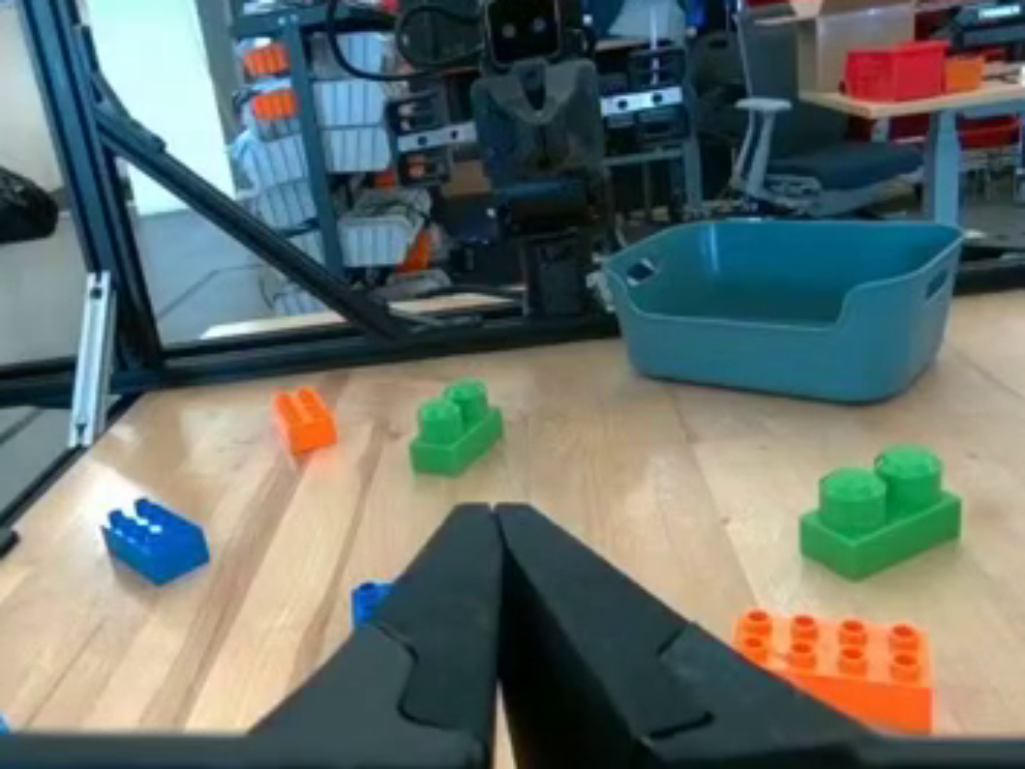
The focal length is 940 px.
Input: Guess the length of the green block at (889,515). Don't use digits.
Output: six centimetres
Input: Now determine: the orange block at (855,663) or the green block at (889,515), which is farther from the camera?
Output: the green block
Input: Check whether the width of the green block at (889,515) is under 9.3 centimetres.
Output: yes
